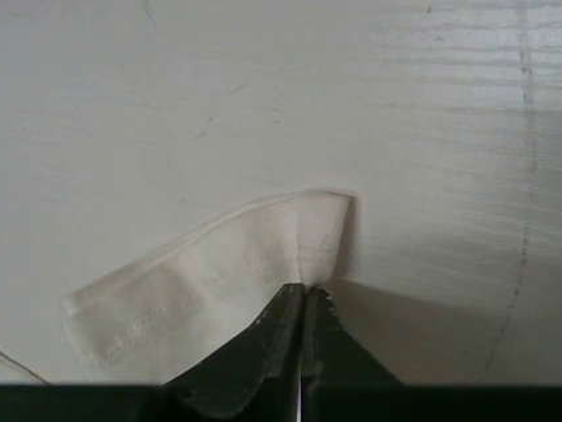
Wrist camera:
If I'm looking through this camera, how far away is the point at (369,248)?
The camera is 142 millimeters from the point at (369,248).

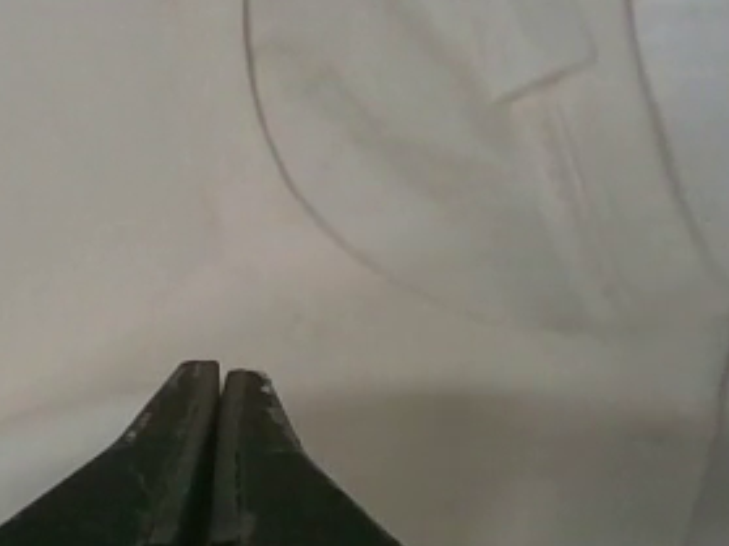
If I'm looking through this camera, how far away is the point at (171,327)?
The camera is 288 millimeters from the point at (171,327).

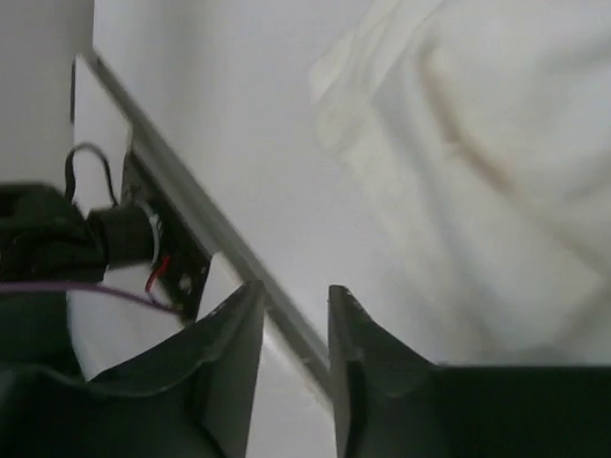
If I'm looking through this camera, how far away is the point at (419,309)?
The camera is 233 millimeters from the point at (419,309).

